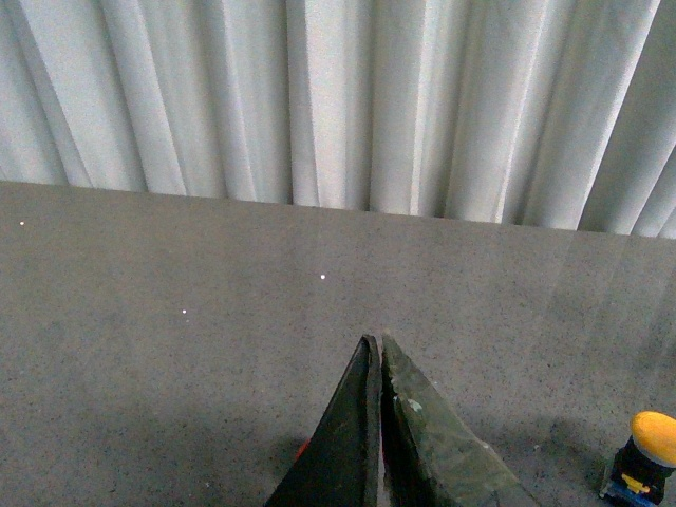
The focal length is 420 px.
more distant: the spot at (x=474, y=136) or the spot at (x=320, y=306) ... The spot at (x=474, y=136).
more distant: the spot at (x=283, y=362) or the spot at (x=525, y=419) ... The spot at (x=283, y=362).
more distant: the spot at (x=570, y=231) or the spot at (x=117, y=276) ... The spot at (x=570, y=231).
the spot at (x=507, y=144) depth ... 61.4 cm.
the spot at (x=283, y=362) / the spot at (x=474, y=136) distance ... 43.0 cm.
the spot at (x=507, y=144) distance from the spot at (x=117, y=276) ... 57.6 cm.
